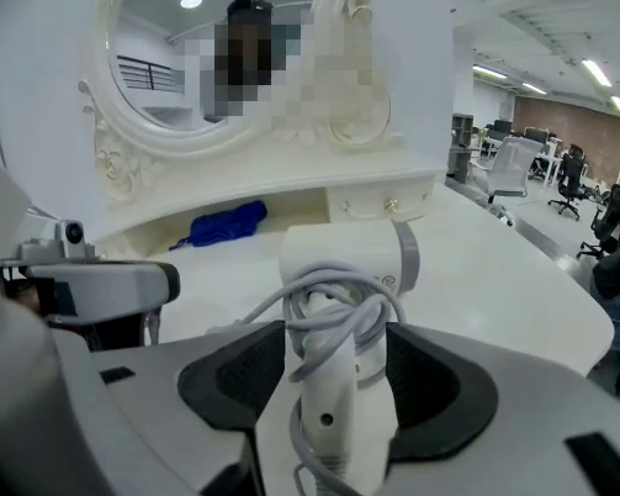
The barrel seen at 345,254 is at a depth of 5.5 inches.
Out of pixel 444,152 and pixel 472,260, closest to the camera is pixel 472,260.
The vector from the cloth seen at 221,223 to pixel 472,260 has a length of 15.7 inches.
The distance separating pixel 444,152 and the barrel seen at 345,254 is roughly 16.4 inches.
